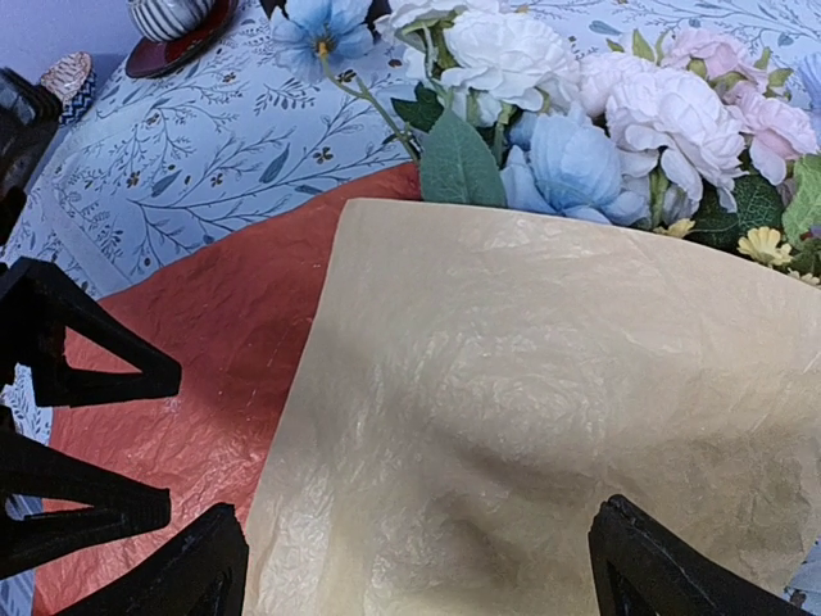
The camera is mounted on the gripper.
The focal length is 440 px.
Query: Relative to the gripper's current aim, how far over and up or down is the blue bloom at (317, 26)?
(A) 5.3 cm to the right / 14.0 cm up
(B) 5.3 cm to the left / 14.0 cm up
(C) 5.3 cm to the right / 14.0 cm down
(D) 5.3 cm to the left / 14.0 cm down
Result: (B)
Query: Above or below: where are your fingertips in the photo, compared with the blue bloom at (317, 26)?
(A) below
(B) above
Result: (A)
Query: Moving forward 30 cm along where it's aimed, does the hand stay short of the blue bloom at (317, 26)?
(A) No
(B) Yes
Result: (A)
